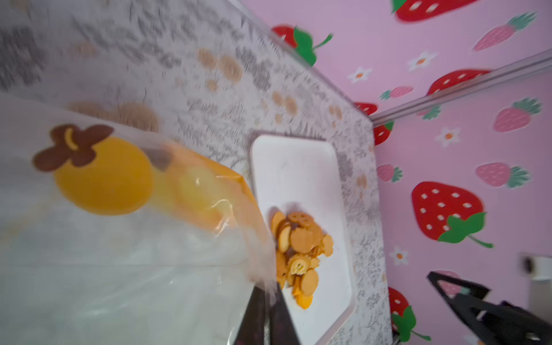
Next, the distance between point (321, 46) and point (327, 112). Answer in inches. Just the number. 5.8
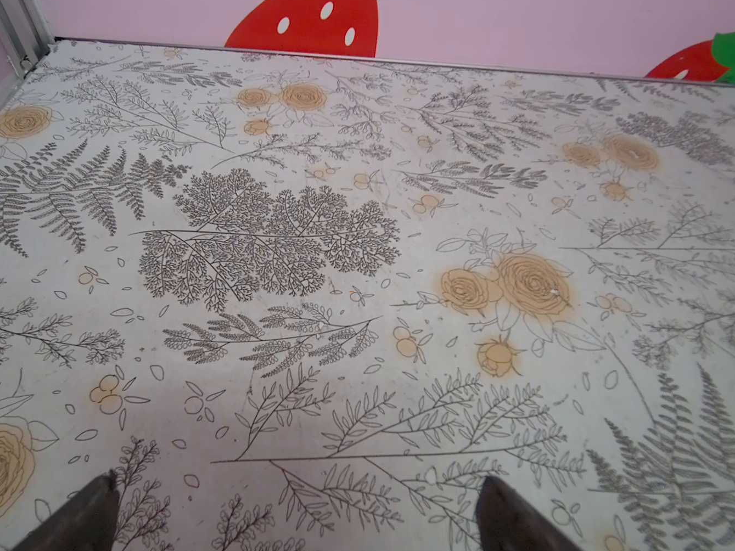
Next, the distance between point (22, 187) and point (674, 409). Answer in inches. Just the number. 15.1
